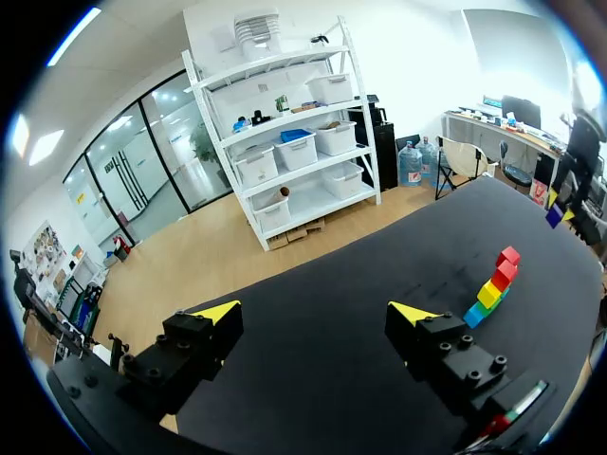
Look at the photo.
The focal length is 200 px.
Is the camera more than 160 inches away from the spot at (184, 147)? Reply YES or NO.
NO

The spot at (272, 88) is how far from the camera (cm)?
136.0 centimetres

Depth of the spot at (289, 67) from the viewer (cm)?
127.4 centimetres

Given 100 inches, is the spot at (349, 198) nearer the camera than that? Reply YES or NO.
YES

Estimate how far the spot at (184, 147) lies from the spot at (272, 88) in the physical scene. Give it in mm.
1705 millimetres

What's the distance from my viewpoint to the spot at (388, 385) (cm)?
21.5 centimetres

